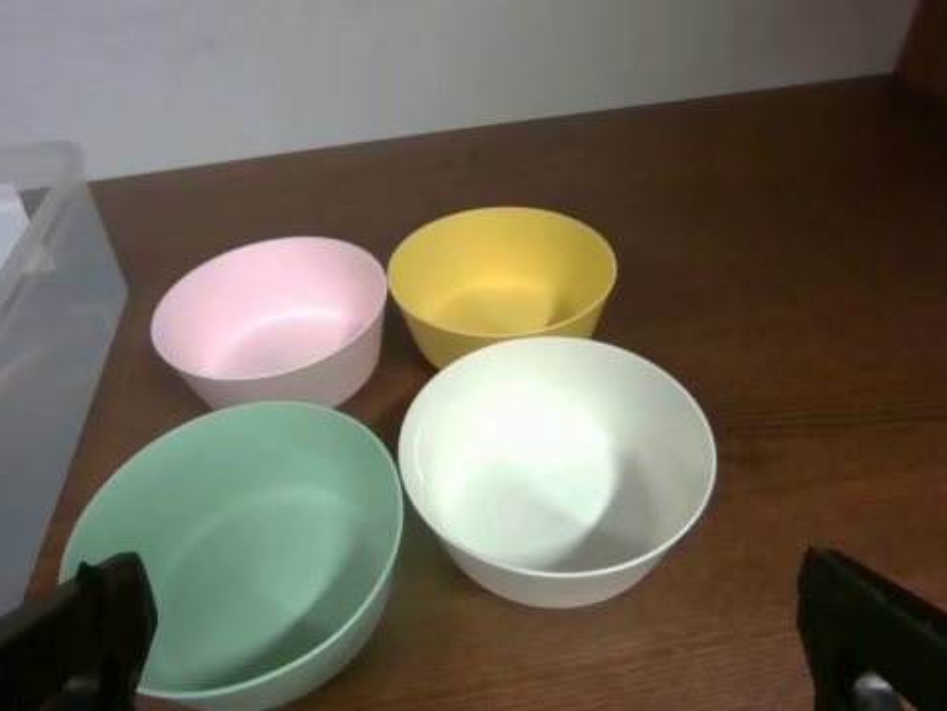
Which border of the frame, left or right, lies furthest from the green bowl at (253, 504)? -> right
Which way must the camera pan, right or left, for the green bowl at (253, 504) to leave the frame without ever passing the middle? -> right
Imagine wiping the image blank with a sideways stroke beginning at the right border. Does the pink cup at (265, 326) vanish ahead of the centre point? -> no
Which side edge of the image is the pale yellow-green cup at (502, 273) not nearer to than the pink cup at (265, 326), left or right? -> left
